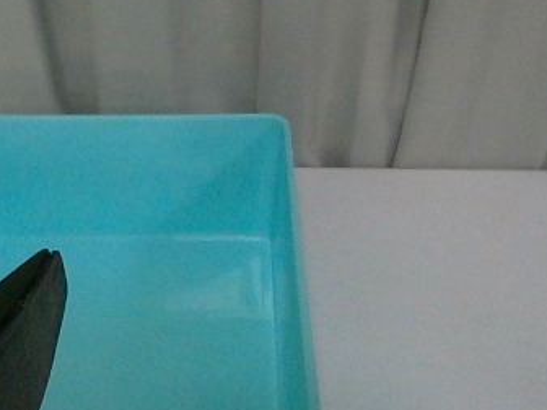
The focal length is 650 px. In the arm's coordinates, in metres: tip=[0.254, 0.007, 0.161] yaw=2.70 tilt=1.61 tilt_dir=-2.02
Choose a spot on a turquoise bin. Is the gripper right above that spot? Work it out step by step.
Turquoise bin: at (181, 394)
Going straight down, the gripper lands: below the picture
Gap right in the picture ≈ -0.045 m
Gap up in the picture ≈ 0.171 m
Picture right, in the arm's axes = (cos(yaw), sin(yaw)) = (cos(2.70), sin(2.70)) = (-0.904, 0.427)
Picture up, in the arm's axes = (-sin(yaw), cos(yaw)) = (-0.427, -0.904)
Move = gap right * picture right + gap up * picture up = -0.045 * (-0.904, 0.427) + 0.171 * (-0.427, -0.904) = (-0.032, -0.174) m
Target = tip + move = (0.254, 0.007) + (-0.032, -0.174) = (0.222, -0.167) m
Distance to move = sqrt((-0.032)^2 + (-0.174)^2) = 0.177 m
Lined up (within 0.02 m)? 0.177 >= 0.02, so no
